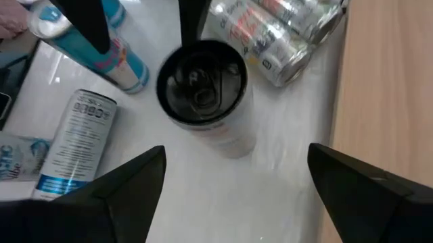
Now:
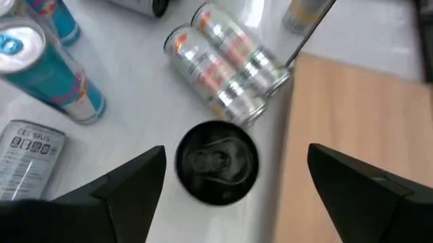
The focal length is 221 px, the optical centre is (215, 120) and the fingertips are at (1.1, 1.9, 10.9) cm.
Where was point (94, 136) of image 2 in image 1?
[141, 105]
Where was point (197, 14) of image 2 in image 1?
out of view
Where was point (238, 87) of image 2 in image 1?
[276, 30]
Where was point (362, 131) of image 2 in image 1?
out of view
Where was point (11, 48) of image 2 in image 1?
[54, 16]
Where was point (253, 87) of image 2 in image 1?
[295, 31]
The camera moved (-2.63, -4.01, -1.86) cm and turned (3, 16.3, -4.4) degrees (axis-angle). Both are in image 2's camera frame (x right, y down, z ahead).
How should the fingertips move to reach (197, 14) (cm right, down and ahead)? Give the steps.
Same point in image 1: out of view, so can't triangulate
Depth by eye: about 30.9 cm
Right of the camera: about -2.5 cm
Down from the camera: about -15.0 cm
Offset = (right, down, depth) - fingertips = (-2.5, -15.0, 30.9) - (1.1, 1.9, 10.9) = (-3.6, -16.9, 20.0) cm
Between the fingers? no
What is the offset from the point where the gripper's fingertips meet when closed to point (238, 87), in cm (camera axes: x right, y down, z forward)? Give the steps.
Same point in image 1: (276, 30)
Lens distortion: small
Corrected for the turn = (276, 30) rotated by (-3, -16.3, 4.4) degrees = (217, 49)
Shift in y = 49 - 87 = -38 px
Pixels from centre = 49 - 120 = -71 px
Depth = (focal length * move down - pixels from centre * move ahead) / shift = (221 * (-4.01) - (-71) * (-1.86)) / (-38) = (-886.21 - 132.06) / (-38) = -1018.27 / (-38) = 26.8 cm
Right of the camera = (x - centre x) * depth / focal length = (238 - 215) * 26.8 / 221 = 2.8 cm
Down from the camera = (y - centre y) * depth / focal length = (87 - 120) * 26.8 / 221 = -4.0 cm
Offset = (right, down, depth) - fingertips = (2.8, -4.0, 26.8) - (1.1, 1.9, 10.9) = (1.7, -5.9, 15.9) cm
Between the fingers? no
